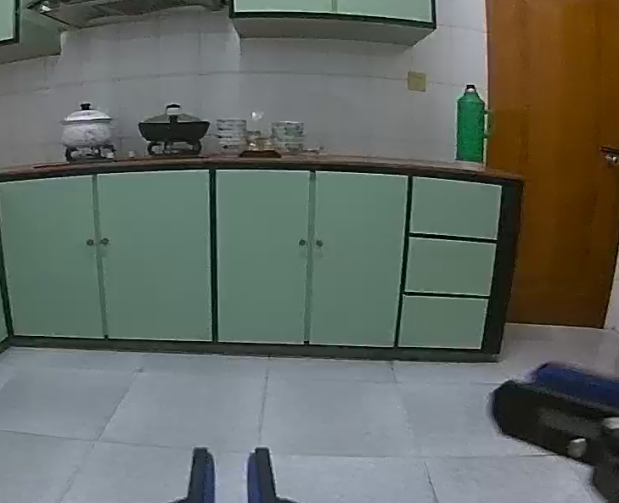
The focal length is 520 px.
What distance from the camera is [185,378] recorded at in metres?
1.863

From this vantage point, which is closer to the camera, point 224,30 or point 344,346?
point 344,346

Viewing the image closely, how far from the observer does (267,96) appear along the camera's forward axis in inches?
94.95

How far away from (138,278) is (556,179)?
2.124 meters

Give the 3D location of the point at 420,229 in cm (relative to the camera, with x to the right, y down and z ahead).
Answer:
(43.0, -9.2, 198.9)

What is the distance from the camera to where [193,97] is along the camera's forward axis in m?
2.398

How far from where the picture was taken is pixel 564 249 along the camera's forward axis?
8.614 ft

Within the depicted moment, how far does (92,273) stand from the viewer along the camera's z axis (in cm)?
200.3

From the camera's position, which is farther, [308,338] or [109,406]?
[308,338]

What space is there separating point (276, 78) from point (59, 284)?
1.364m

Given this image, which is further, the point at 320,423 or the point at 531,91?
the point at 531,91

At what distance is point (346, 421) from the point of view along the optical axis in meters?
1.632

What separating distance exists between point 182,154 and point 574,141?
6.504ft

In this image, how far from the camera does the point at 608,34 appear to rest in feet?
7.736

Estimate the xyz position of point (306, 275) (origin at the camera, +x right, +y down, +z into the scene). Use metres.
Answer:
(-0.013, 0.091, 2.023)

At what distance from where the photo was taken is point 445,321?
207.8 centimetres

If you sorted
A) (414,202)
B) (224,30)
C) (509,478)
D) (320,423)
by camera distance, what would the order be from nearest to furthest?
(509,478), (320,423), (414,202), (224,30)

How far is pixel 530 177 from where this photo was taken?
2532 mm

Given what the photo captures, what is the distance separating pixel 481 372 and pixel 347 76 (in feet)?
4.791

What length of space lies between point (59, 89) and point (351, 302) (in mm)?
1777

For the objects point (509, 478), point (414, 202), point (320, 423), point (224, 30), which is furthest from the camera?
point (224, 30)

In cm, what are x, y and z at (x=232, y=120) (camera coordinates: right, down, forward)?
(-29.3, -52.6, 202.4)

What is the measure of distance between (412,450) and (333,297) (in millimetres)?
740
